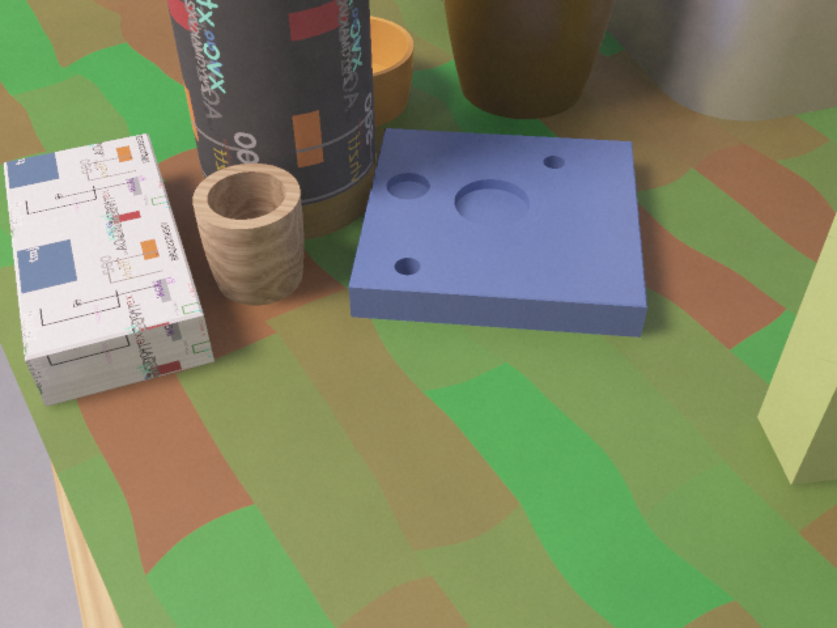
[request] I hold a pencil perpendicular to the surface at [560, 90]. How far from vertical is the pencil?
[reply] 77°
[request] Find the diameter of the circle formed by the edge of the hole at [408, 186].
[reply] 15 mm
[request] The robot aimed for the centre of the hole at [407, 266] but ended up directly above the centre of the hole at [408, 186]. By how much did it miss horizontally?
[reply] 42 mm
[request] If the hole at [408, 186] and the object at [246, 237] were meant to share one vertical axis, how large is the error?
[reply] 58 mm
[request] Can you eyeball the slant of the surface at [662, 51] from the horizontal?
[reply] 90°
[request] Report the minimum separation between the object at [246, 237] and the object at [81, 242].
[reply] 6 mm
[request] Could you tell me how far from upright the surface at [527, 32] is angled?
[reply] 8°
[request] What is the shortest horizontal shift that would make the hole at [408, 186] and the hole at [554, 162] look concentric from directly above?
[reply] 54 mm
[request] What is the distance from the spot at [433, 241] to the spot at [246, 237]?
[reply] 61 mm
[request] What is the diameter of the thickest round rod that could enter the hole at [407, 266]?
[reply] 8 mm
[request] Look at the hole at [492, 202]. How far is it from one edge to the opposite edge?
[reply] 26 mm
